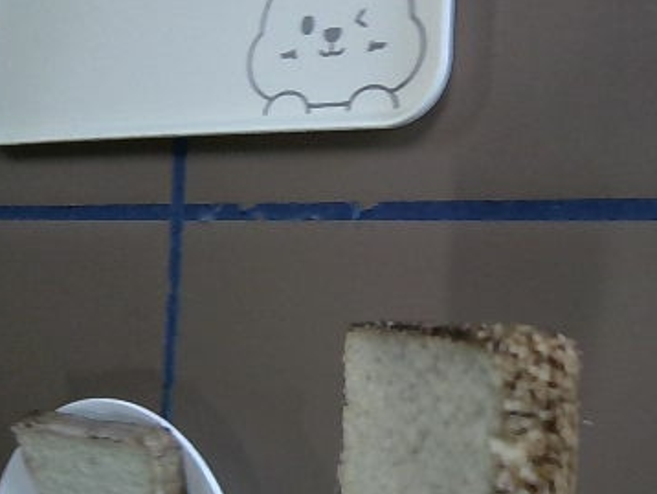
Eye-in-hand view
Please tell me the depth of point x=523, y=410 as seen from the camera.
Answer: approximately 14.6 cm
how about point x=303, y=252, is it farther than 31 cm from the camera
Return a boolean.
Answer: true
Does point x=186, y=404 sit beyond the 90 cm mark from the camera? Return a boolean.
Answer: false
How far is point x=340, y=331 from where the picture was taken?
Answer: approximately 44.0 cm
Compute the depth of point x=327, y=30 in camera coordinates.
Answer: approximately 46.0 cm
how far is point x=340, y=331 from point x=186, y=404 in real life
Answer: approximately 11.3 cm
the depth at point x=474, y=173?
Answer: approximately 40.6 cm
